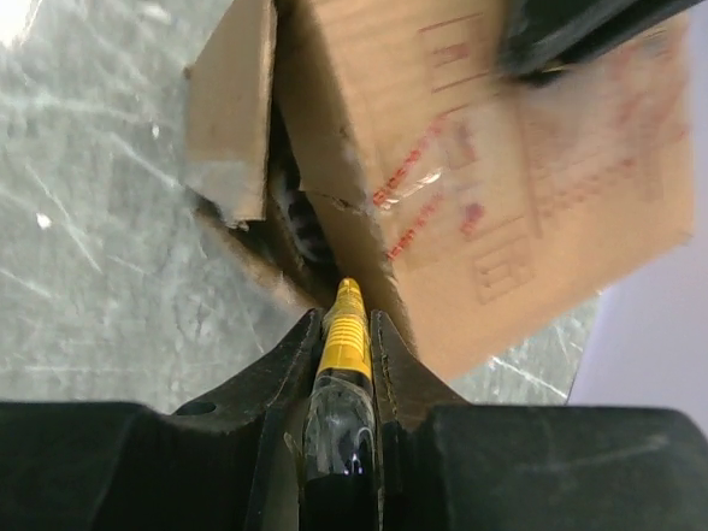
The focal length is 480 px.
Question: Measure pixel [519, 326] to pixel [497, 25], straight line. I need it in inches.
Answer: 5

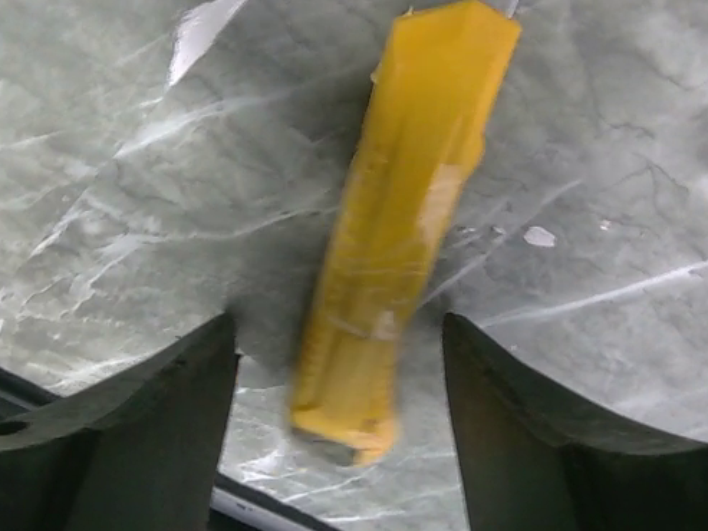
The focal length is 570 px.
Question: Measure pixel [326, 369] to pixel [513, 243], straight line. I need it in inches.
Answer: 2

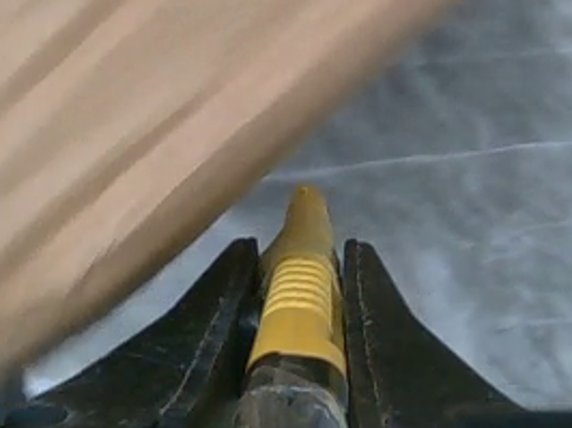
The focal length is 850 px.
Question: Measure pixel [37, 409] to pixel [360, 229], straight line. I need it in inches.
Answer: 11

